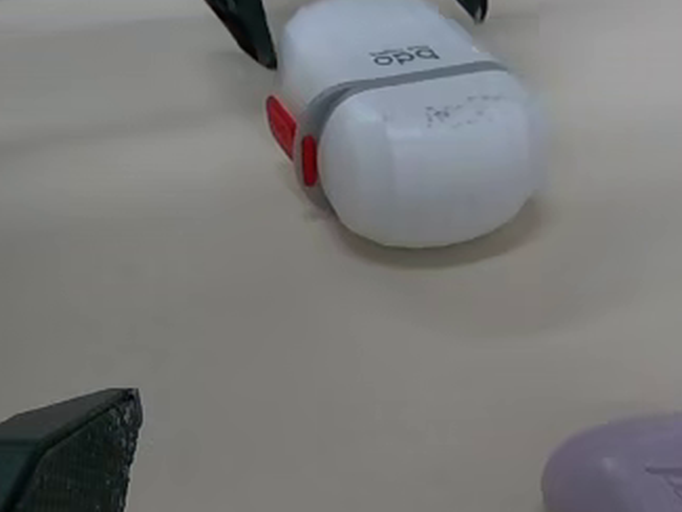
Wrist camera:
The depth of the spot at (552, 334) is 8.8 inches.
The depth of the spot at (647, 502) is 5.9 inches.
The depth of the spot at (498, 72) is 10.0 inches.
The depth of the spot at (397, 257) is 9.9 inches.
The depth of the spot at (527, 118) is 9.5 inches.
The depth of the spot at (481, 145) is 9.2 inches.
